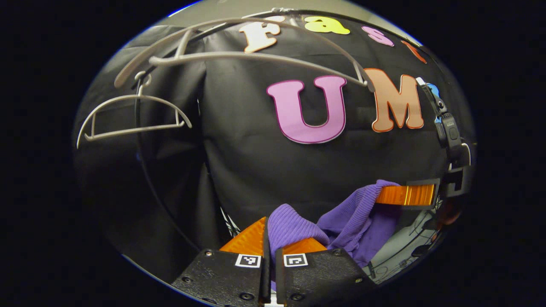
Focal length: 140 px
1. If I'm looking through this camera, how far away is point (299, 70)? Report lengths in m. No need to be exact. Answer in a sentence.
That's 0.46 m.
2. Tell me the distance from the viewpoint to point (209, 231). Report lengths in m. No need to be exact. Tell me briefly.
0.49 m.
3. At what distance from the camera does point (234, 76) appear? Report lengths in m. No need to be exact. Answer in a sentence.
I'd say 0.50 m.
